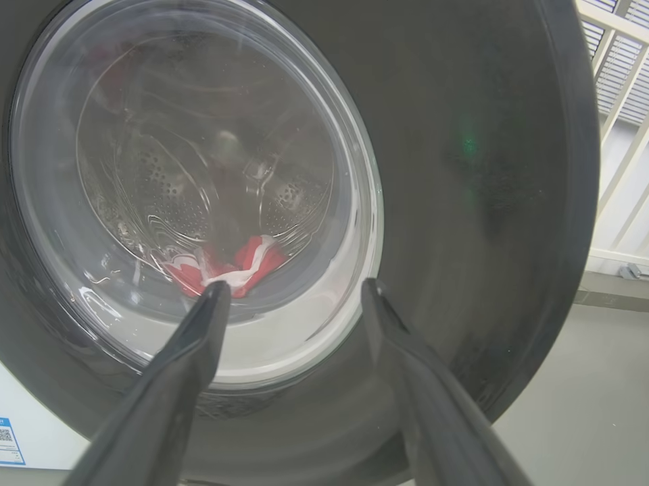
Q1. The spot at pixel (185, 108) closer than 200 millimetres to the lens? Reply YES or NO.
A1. NO

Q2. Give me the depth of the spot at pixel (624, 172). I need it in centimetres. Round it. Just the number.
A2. 151

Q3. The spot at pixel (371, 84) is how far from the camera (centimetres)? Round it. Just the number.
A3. 29

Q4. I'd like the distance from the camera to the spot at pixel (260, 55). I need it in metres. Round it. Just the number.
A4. 0.30

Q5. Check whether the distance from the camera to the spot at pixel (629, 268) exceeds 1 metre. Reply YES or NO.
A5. YES

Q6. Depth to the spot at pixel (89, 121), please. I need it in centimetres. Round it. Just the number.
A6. 30

